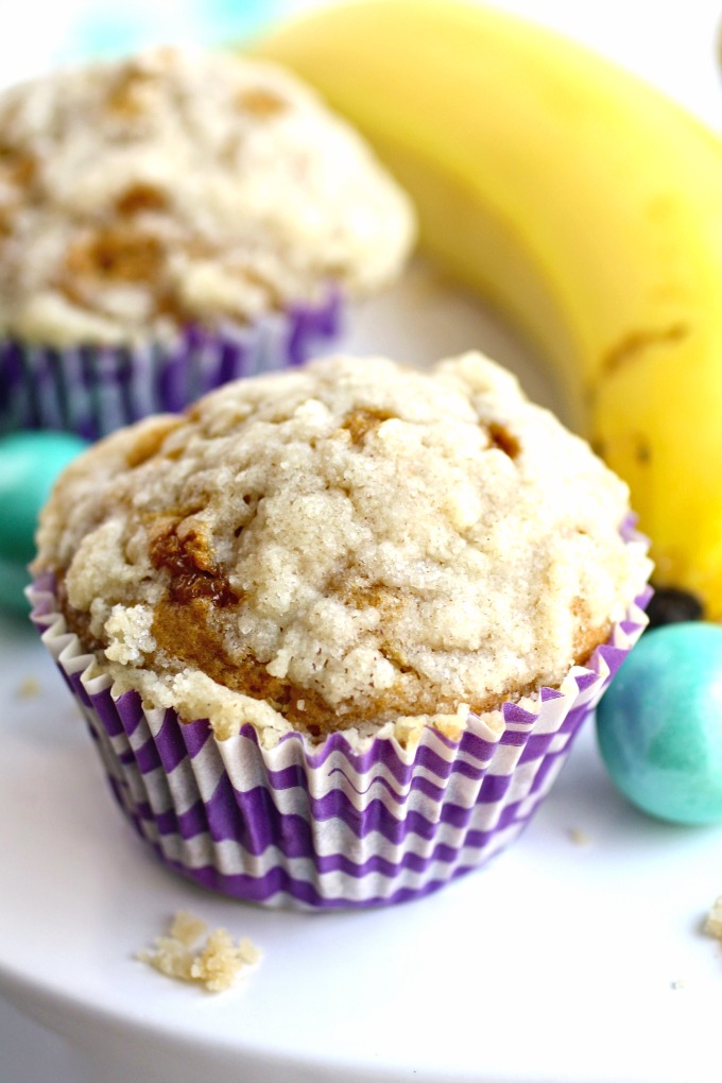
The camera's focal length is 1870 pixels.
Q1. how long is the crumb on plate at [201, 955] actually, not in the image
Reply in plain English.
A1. In real life, the crumb on plate at [201, 955] is about 0.5 inches long.

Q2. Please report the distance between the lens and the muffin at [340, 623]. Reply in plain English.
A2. The z-distance from the camera to the muffin at [340, 623] is 8.1 inches.

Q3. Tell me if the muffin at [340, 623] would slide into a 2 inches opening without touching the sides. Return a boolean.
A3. False

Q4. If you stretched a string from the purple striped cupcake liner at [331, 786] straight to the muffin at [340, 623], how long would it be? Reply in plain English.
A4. The Euclidean distance from the purple striped cupcake liner at [331, 786] to the muffin at [340, 623] measures 0.7 inches.

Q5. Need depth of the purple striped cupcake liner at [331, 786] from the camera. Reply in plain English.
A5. The z-distance from the camera to the purple striped cupcake liner at [331, 786] is 8.3 inches.

